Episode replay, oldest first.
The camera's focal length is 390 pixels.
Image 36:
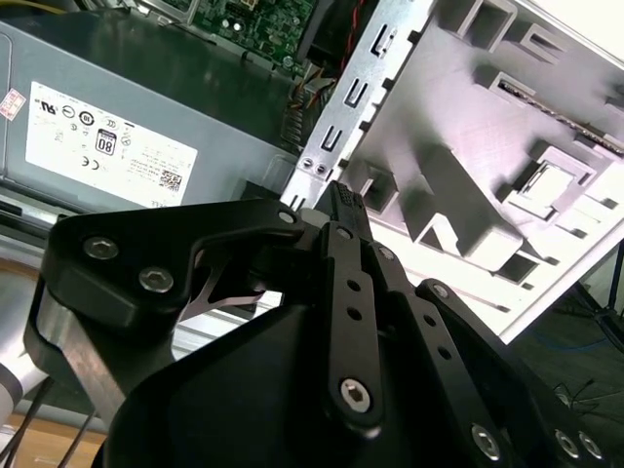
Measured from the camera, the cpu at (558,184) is 0.35 m away.
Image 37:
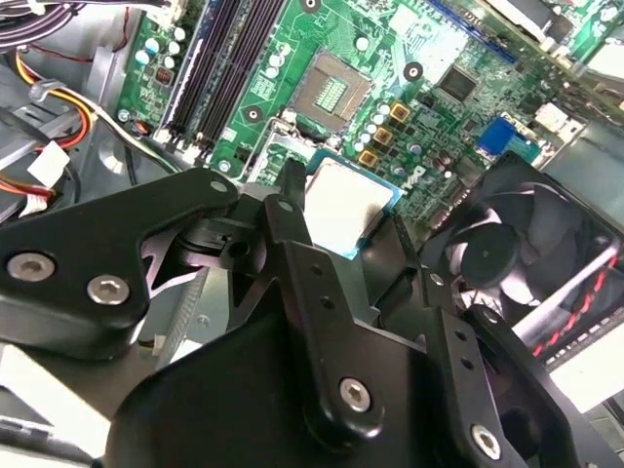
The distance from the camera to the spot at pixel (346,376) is 0.06 m.
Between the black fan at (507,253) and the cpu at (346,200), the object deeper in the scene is the black fan.
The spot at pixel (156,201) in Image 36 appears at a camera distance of 0.20 m.
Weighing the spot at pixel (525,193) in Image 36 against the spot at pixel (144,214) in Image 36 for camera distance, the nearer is the spot at pixel (144,214) in Image 36.
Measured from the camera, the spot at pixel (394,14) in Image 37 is 0.22 m away.
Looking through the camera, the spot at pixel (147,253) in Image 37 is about 0.09 m away.
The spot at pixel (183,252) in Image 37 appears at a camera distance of 0.10 m.
